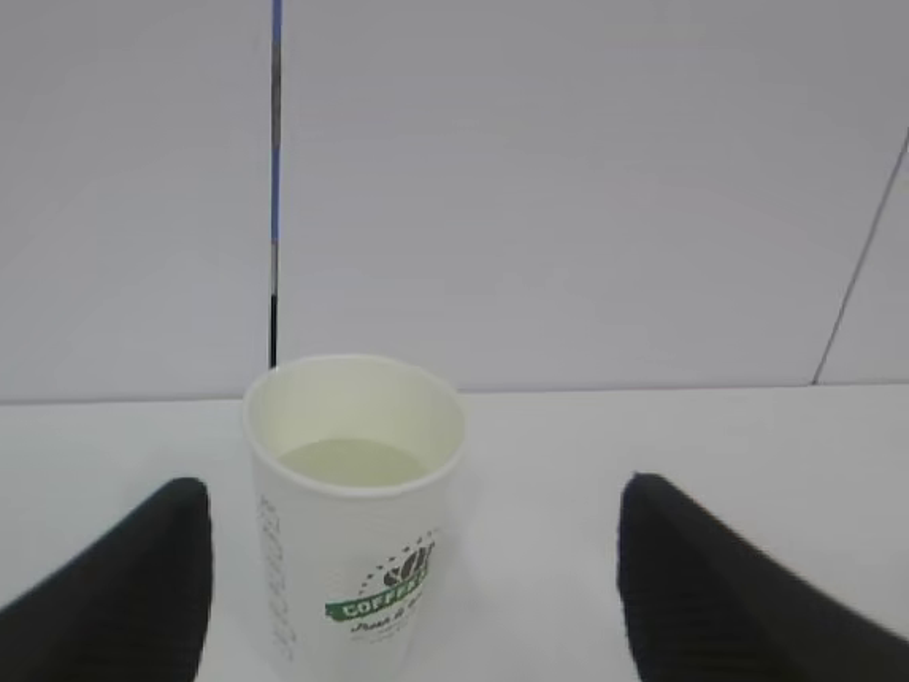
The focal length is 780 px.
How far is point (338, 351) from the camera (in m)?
0.509
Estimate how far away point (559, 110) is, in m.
0.454
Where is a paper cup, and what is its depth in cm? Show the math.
Position in the image: (346, 549)
Opposite edges: (261, 537), (442, 513)
Apparent size = sqrt((442 - 261)^2 + (537 - 513)^2) = 183 px
True size ≈ 6.6 cm
Distance from the camera = focal length * true size / apparent size = 780 * 6.6 / 183 = 28.1 cm
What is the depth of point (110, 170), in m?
0.431
